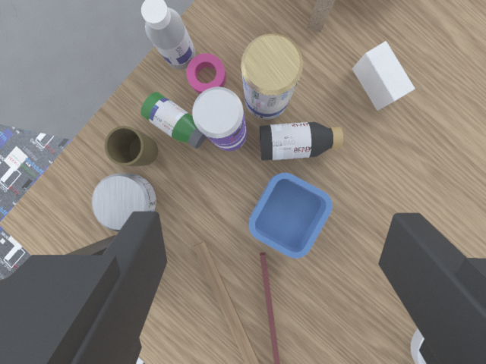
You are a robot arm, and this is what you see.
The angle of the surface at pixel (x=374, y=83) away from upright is 0 deg.
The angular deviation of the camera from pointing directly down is 3 deg.
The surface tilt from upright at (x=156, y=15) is 90 deg.
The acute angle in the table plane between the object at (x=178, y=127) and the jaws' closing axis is 35 deg.
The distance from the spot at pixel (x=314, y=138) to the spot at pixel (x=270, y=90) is 10.3 centimeters.
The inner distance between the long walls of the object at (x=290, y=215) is 7.6 centimeters.
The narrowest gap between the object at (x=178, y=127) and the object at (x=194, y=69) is 3.5 centimeters.
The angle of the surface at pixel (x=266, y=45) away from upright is 90 deg.
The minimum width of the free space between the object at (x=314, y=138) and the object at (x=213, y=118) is 1.9 centimeters.
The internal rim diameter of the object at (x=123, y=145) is 4.6 centimeters.
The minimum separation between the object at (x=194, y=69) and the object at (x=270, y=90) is 3.5 centimeters.
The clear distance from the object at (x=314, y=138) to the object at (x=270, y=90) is 1.3 centimeters.
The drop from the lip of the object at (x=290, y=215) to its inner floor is 3.0 centimeters.
